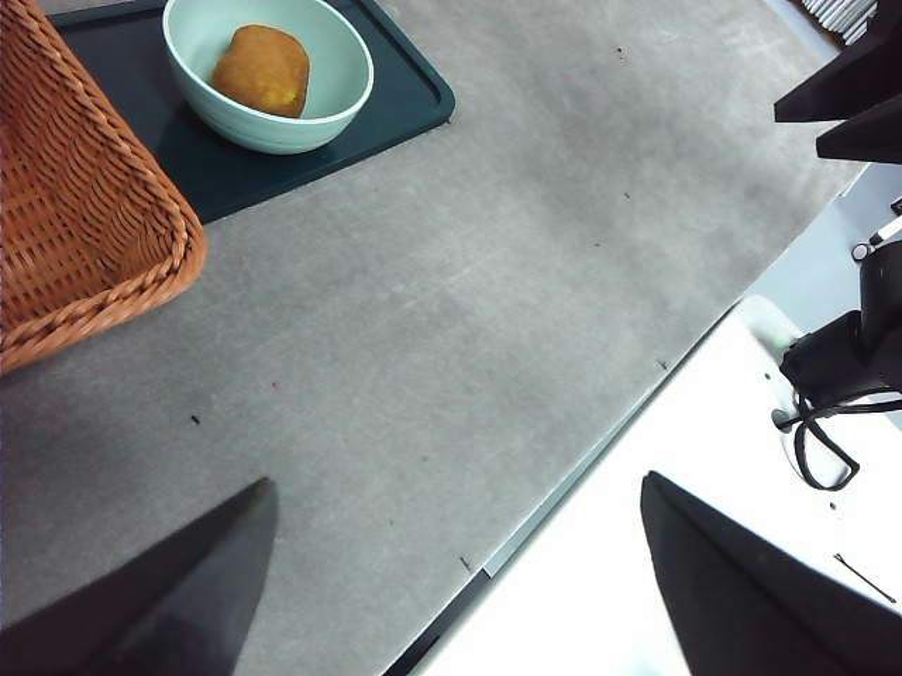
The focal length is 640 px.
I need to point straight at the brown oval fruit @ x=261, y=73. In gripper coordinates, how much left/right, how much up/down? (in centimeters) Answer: It's 11.9 cm left and 8.5 cm up in the gripper's frame.
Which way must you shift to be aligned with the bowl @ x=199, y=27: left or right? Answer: Left.
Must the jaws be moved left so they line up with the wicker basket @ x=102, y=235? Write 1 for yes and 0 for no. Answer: 1
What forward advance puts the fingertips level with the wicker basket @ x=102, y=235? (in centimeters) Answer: Close to 21.6 cm.
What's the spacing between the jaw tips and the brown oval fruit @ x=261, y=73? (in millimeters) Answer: It's 339 mm.
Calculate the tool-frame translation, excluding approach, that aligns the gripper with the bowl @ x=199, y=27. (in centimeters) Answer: Aligning the claw with the bowl @ x=199, y=27 in the gripper frame takes 16.5 cm left and 11.3 cm up.
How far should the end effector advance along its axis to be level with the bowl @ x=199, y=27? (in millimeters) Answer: 340 mm forward.
